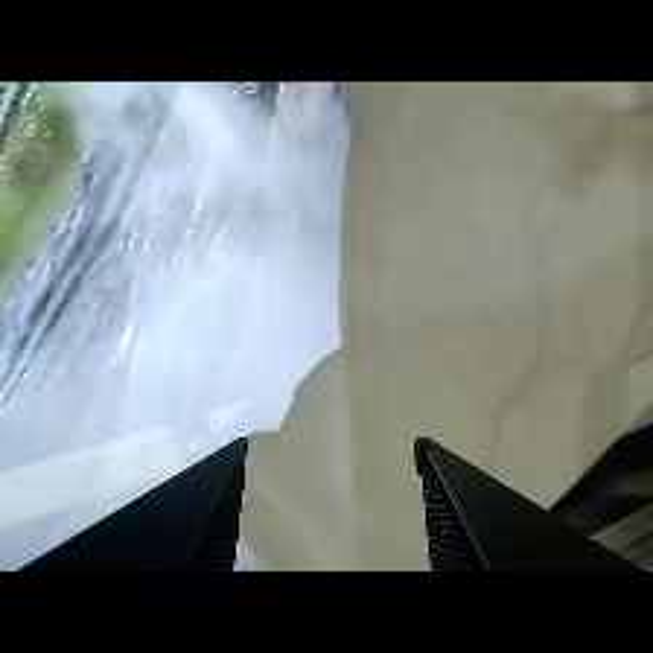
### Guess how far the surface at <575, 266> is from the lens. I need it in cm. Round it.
41 centimeters.

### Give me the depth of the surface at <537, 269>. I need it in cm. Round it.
About 40 centimeters.

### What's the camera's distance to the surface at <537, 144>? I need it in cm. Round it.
Roughly 39 centimeters from the viewpoint.

